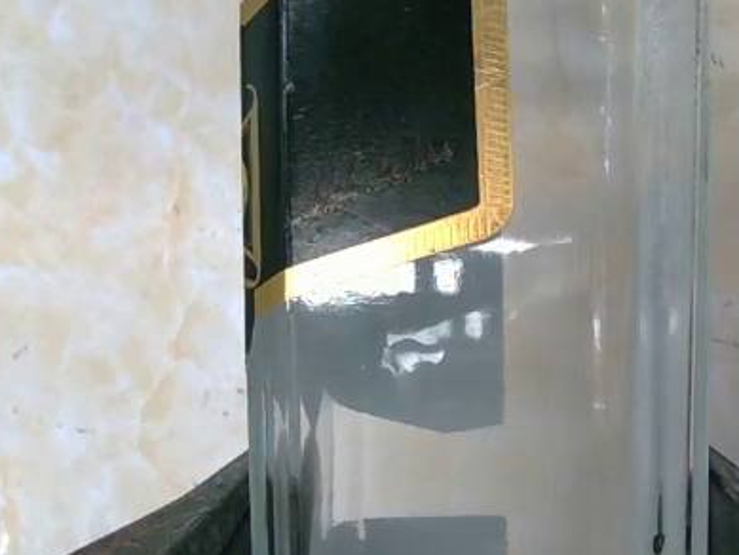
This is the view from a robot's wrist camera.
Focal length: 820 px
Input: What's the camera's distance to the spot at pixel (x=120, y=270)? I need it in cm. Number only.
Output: 27.6
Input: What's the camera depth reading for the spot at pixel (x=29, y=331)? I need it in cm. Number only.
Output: 28.2
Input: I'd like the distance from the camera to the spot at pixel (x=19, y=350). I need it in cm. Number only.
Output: 28.3
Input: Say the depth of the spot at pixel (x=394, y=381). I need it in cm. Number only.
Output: 10.3
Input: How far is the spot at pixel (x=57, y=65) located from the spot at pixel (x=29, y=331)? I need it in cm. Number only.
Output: 8.4
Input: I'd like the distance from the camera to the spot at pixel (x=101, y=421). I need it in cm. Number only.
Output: 27.6
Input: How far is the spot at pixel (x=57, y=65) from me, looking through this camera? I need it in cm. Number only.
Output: 28.2
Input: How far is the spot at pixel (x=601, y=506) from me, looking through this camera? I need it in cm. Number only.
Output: 10.1
